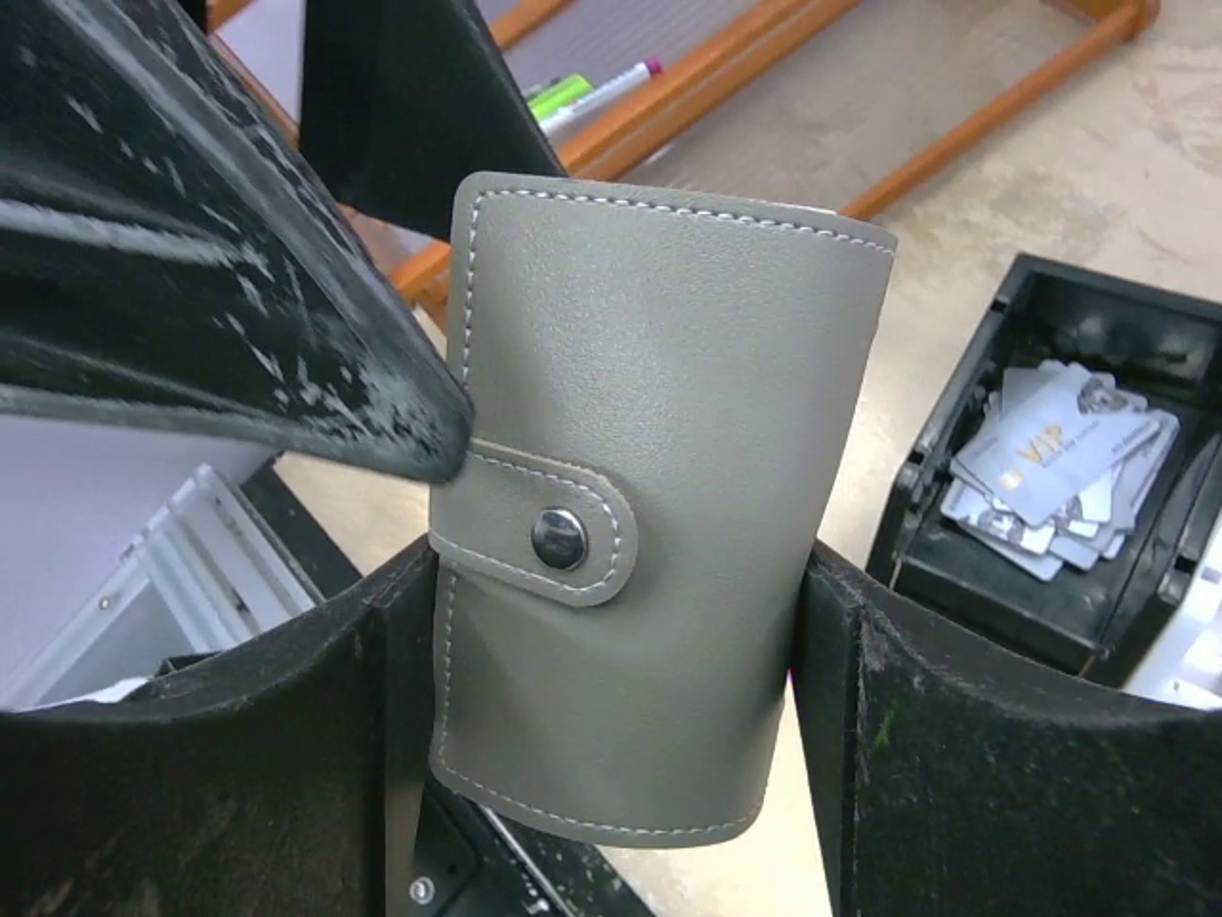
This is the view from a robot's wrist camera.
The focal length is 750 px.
> Could you estimate how far the card holder is from the camera? Tell me briefly.
The camera sees the card holder at a depth of 0.108 meters.
> Please, the length of the card holder? Tell me briefly.
The object referred to as the card holder is roughly 0.103 meters long.
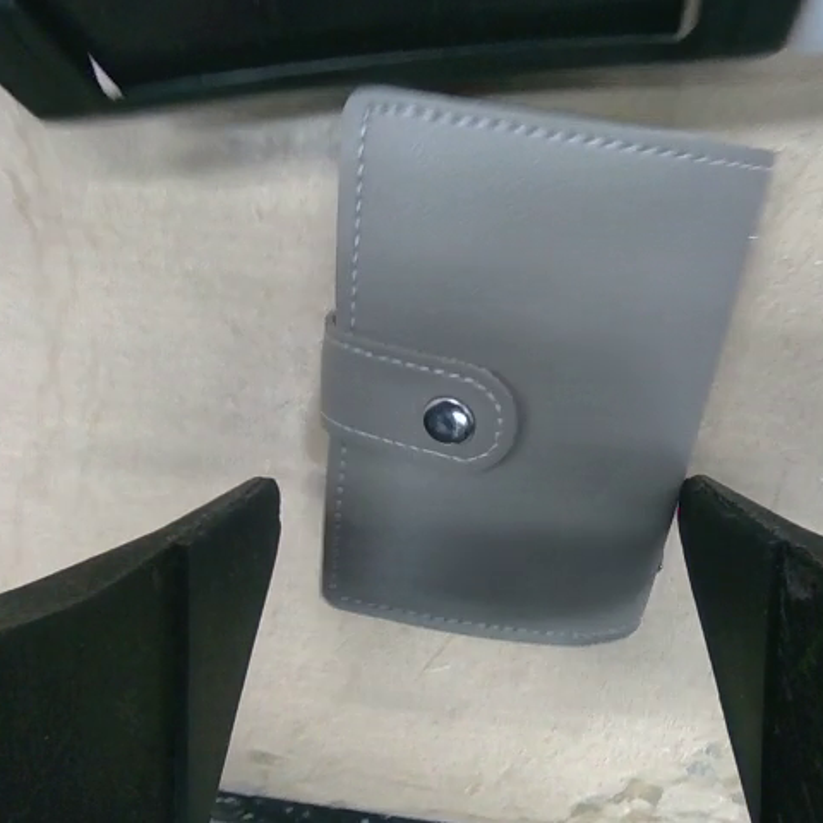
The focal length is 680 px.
> Could you estimate how far the card holder is from the camera? Tell me briefly.
The camera sees the card holder at a depth of 0.120 meters.
